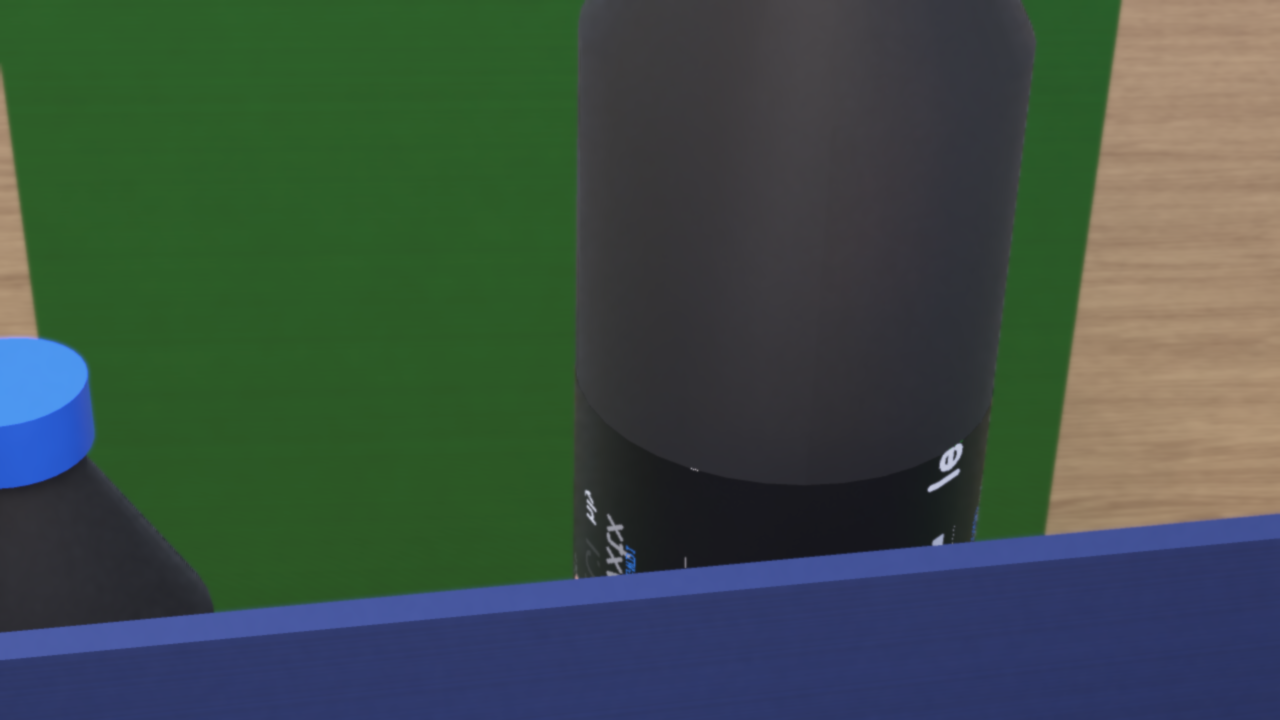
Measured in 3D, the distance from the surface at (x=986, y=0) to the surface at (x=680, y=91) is 0.059 m.
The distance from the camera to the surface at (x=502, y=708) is 0.392 m.
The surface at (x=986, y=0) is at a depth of 0.414 m.
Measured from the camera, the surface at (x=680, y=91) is 0.407 m away.
